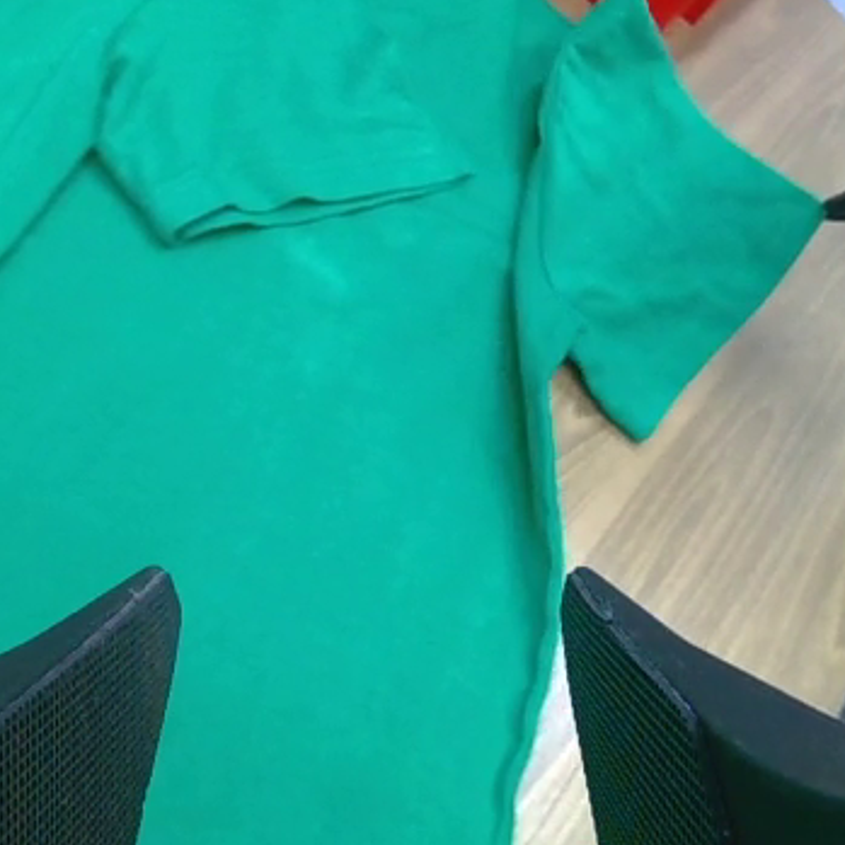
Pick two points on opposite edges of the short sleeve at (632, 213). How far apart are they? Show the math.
Actual size ≈ 15.3 cm
Endpoints: (542, 107), (735, 333)
Size in pixels = √((735 − 542)² + (333 − 107)²) = 297 px
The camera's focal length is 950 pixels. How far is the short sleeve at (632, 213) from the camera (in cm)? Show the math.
Distance from the camera = focal length × actual size ÷ size in pixels = 950 × 15.3 ÷ 297 = 48.9 cm
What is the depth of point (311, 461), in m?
0.375
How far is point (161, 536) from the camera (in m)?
0.340
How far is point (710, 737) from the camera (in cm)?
8.2
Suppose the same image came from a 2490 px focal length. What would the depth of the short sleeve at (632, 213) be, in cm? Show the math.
Distance from the camera = focal length × actual size ÷ size in pixels = 2490 × 15.3 ÷ 297 = 128.3 cm
